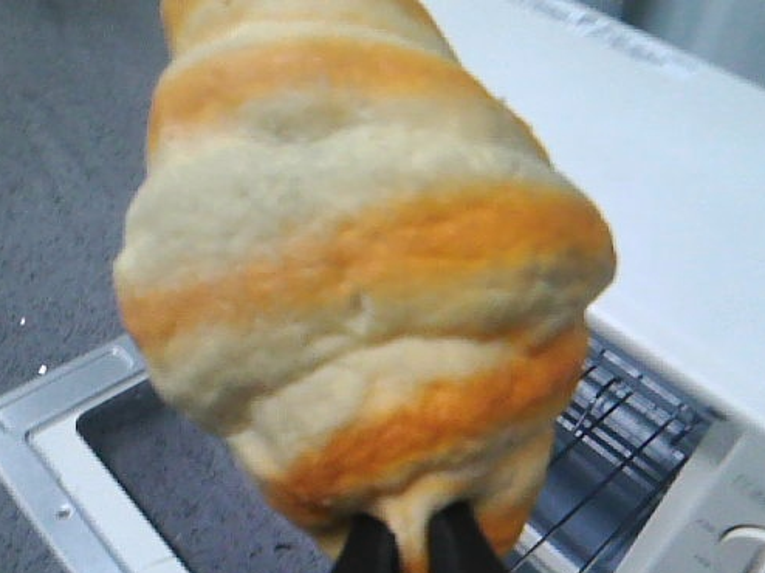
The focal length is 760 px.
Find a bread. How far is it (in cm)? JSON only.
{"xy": [366, 265], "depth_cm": 10.7}
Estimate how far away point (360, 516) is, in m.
0.109
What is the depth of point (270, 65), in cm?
11.5
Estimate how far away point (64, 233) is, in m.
0.543
